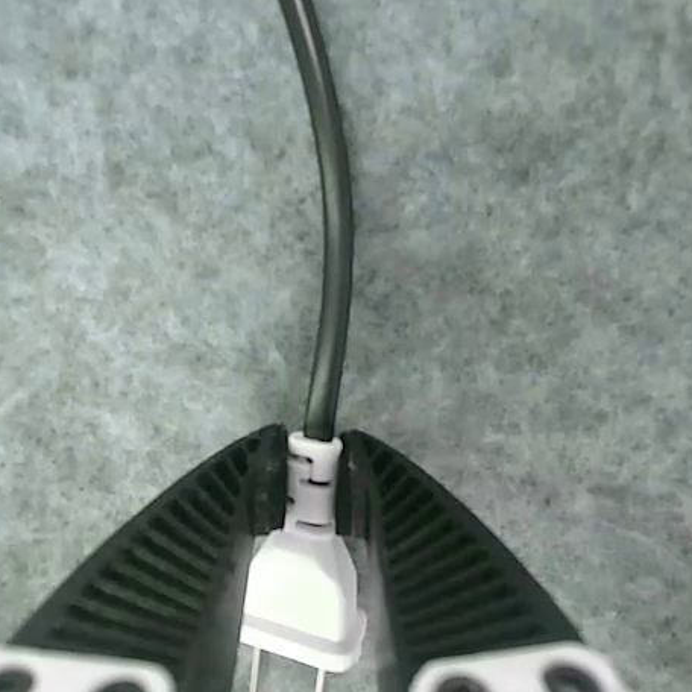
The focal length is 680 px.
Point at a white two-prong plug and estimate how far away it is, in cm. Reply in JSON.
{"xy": [304, 616], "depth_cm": 12.1}
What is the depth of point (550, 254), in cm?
11.8
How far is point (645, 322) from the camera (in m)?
0.120
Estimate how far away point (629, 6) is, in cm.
11.1
